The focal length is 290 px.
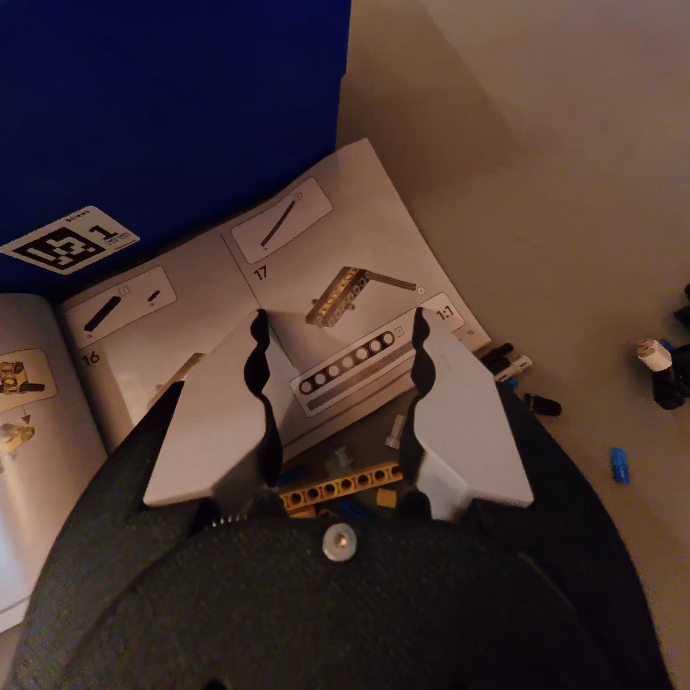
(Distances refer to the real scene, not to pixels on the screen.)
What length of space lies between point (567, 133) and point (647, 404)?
0.159 m

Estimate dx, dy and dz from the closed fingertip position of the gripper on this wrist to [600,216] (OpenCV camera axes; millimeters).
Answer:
(144, -58, 11)

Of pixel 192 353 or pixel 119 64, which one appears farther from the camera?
pixel 192 353

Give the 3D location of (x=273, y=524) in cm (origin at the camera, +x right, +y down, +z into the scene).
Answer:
(-1.3, 3.2, 5.2)

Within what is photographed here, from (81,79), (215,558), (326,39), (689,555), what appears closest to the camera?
(215,558)

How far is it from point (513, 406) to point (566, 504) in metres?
0.028

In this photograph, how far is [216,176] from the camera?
13.3cm

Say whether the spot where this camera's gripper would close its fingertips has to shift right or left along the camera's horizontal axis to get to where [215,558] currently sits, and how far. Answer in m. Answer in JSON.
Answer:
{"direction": "left", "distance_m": 0.021}

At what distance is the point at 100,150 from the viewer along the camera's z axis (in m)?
0.097

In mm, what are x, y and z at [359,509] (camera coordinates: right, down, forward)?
(7, 77, 135)

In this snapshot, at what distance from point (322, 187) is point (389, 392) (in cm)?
11.9

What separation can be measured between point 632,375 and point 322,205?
186 mm

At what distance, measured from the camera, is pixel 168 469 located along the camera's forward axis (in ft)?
0.216

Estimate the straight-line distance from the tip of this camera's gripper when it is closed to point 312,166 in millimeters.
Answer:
90

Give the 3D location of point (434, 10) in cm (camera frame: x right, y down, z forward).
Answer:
(5.7, -21.4, 18.5)

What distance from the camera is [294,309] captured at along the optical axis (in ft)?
0.495

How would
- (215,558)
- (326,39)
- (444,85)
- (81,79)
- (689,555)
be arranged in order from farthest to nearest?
1. (444,85)
2. (689,555)
3. (326,39)
4. (81,79)
5. (215,558)

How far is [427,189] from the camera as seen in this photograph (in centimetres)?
16.6

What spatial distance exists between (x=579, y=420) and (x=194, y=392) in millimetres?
175

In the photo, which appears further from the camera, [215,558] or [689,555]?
[689,555]

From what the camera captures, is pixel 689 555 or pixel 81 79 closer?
pixel 81 79

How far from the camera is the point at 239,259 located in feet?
0.510

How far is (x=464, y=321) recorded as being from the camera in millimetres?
150

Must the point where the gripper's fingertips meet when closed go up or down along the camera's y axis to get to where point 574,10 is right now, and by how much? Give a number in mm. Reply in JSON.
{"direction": "up", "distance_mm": 200}

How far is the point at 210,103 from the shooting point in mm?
101

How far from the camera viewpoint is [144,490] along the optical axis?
62 mm

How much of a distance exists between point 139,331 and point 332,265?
0.344 ft
